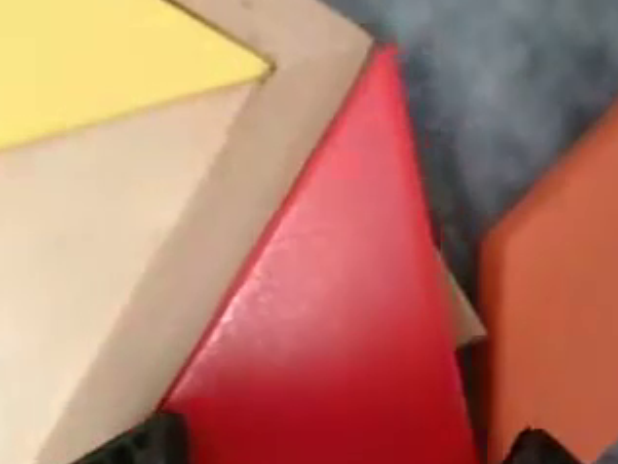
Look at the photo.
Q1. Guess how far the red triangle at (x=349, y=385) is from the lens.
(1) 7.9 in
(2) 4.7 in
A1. (2)

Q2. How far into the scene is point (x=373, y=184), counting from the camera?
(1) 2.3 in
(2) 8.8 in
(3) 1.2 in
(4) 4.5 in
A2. (4)

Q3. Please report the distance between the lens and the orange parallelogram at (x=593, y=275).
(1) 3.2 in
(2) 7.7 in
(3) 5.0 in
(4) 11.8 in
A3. (3)

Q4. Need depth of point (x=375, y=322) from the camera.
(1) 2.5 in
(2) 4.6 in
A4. (2)

